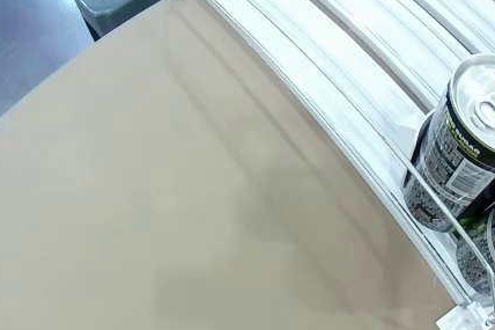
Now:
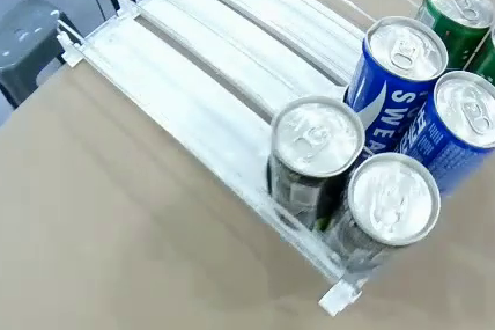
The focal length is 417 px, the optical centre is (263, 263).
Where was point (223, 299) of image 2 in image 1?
[322, 295]
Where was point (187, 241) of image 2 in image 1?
[290, 216]
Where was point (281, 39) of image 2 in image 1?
[426, 10]
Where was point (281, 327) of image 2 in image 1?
out of view
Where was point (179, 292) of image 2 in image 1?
[268, 276]
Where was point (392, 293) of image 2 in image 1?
out of view
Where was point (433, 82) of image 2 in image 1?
out of view
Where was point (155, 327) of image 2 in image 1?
[229, 313]
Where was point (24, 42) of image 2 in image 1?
out of view
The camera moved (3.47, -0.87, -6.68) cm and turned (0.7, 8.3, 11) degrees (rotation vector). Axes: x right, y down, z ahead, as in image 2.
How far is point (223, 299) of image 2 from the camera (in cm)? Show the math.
In image 1: (322, 295)
Lens distortion: small
Corrected for the turn = (322, 295) rotated by (-0.7, -8.3, -11) degrees = (267, 294)
Parallax in x = 267 − 223 = 44 px
Pixels from centre = 267 − 263 = 4 px
Depth = (focal length × move right − pixels from centre × move ahead) ÷ parallax = (417 × 3.47 − 4 × (-6.68)) ÷ 44 = (1446.99 − (-26.72)) ÷ 44 = 1473.71 ÷ 44 = 33.5 cm
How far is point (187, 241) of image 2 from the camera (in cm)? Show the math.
In image 1: (290, 216)
Lens distortion: small
Corrected for the turn = (290, 216) rotated by (-0.7, -8.3, -11) degrees = (221, 223)
Parallax in x = 221 − 187 = 34 px
Pixels from centre = 221 − 263 = -42 px
Depth = (focal length × move right − pixels from centre × move ahead) ÷ parallax = (417 × 3.47 − (-42) × (-6.68)) ÷ 34 = (1446.99 − 280.56) ÷ 34 = 1166.43 ÷ 34 = 34.3 cm
